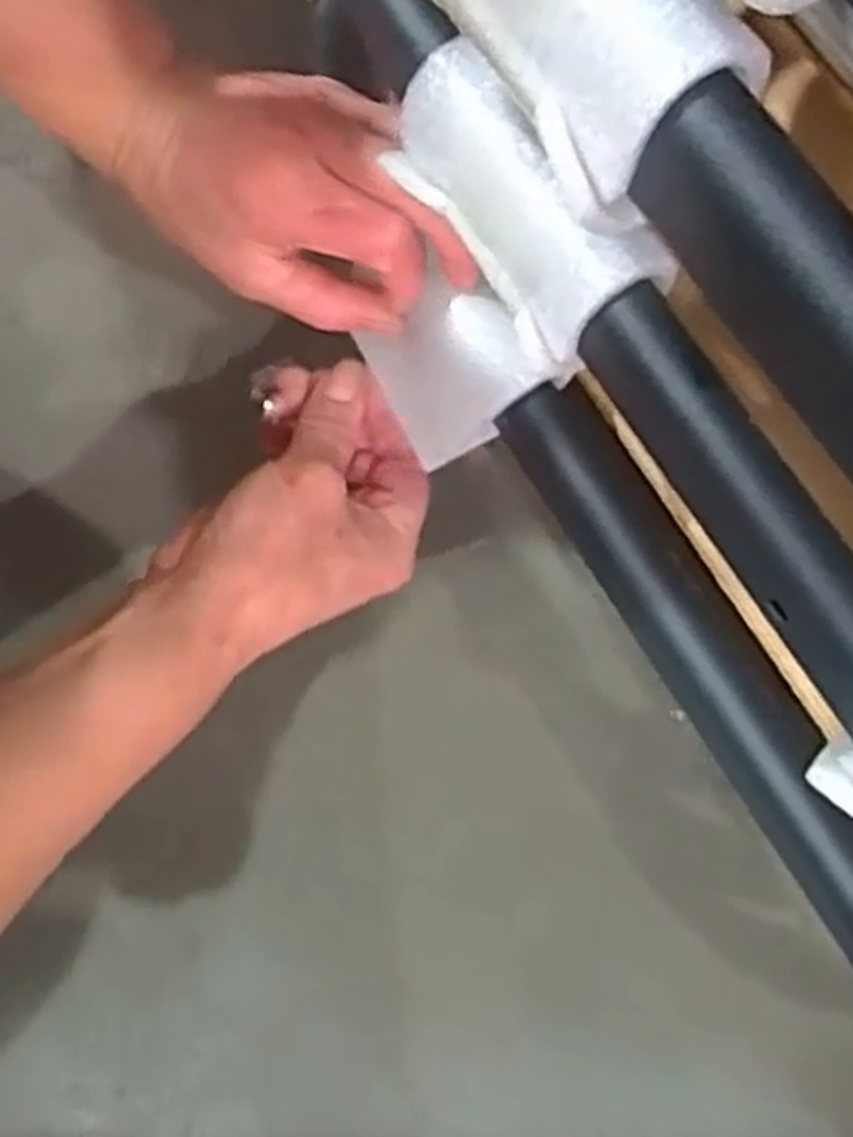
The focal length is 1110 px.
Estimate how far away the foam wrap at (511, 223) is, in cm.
28.7
